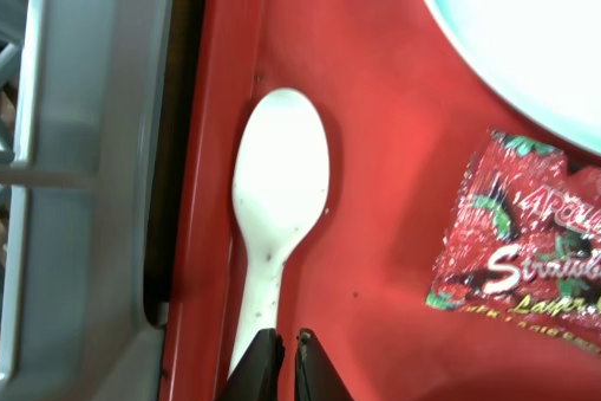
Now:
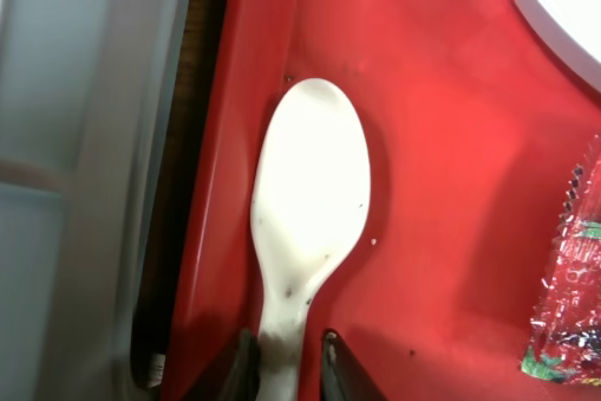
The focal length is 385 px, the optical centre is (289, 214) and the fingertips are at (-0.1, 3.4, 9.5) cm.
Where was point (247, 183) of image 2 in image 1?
[228, 169]
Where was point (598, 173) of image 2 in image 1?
[486, 159]
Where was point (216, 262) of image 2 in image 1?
[205, 228]
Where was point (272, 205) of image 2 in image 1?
[250, 188]
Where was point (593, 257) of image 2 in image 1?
[478, 221]
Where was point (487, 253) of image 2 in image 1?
[410, 220]
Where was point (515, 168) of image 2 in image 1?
[433, 153]
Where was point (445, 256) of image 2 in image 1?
[381, 223]
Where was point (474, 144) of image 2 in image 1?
[404, 134]
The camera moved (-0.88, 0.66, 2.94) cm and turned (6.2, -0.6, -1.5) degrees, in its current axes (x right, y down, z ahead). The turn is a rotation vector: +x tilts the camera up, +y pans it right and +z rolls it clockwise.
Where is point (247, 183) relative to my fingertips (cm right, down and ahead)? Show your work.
Match in image 1: (228, 169)
Lens distortion: small
With the camera's turn undone = (228, 169) rotated by (-6.2, 0.6, 1.5) degrees = (233, 209)
Shift in y = 209 - 183 = 26 px
Pixels from centre = 209 - 214 = -5 px
Depth = (focal length * move down - pixels from centre * move ahead) / shift = (385 * 0.66 - (-5) * 2.94) / 26 = (254.1 - (-14.7)) / 26 = 268.8 / 26 = 10.3 cm
Right of the camera = (x - centre x) * depth / focal length = (247 - 289) * 10.3 / 385 = -1.1 cm
Down from the camera = (y - centre y) * depth / focal length = (183 - 214) * 10.3 / 385 = -0.8 cm
From the fingertips = (right, down, depth) - fingertips = (-1.1, -0.8, 10.3) - (-0.1, 3.4, 9.5) = (-1.0, -4.2, 0.8) cm
Would the fingertips close on that exact spot? no
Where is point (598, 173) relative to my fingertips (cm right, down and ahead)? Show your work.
Match in image 1: (486, 159)
Lens distortion: small
With the camera's turn undone = (486, 159) rotated by (-6.2, 0.6, 1.5) degrees = (490, 206)
Shift in x = 490 - 598 = -108 px
Pixels from centre = 490 - 289 = 201 px
Depth = (focal length * move right - pixels from centre * move ahead) / shift = (385 * (-0.88) - 201 * 2.94) / (-108) = (-338.8 - 590.94) / (-108) = -929.74 / (-108) = 8.6 cm
Right of the camera = (x - centre x) * depth / focal length = (598 - 289) * 8.6 / 385 = 6.9 cm
Down from the camera = (y - centre y) * depth / focal length = (173 - 214) * 8.6 / 385 = -0.9 cm
From the fingertips = (right, down, depth) - fingertips = (6.9, -0.9, 8.6) - (-0.1, 3.4, 9.5) = (7.0, -4.3, -0.9) cm
Would the fingertips close on that exact spot? no
